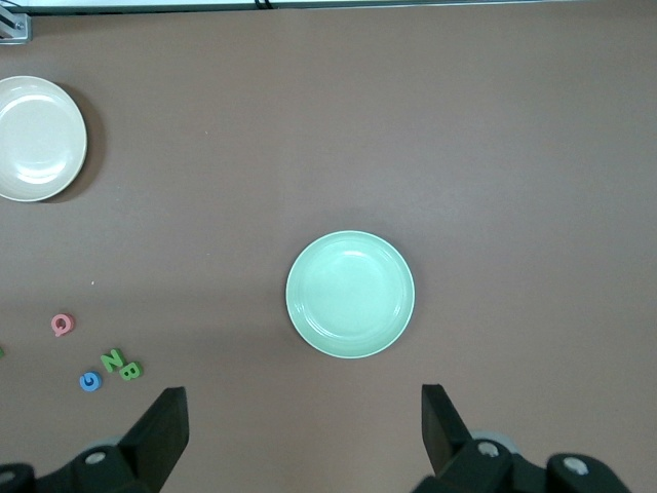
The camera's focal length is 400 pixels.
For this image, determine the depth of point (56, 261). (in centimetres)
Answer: 65.3cm
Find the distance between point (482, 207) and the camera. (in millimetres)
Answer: 620mm
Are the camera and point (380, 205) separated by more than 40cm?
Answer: Yes
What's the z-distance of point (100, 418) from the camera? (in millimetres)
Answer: 660mm
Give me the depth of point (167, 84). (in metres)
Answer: 0.635m
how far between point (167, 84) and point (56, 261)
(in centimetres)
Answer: 34.4cm
